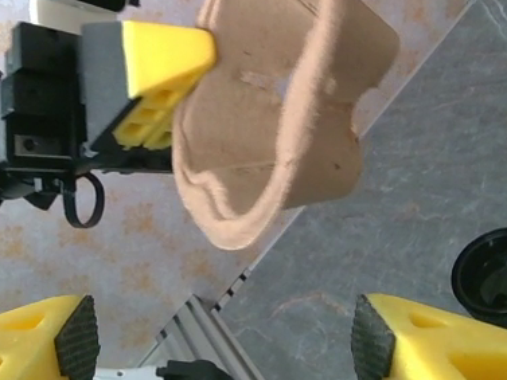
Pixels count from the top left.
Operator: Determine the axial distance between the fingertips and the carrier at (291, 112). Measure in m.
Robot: around 0.062 m
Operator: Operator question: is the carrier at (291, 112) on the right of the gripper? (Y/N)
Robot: Y
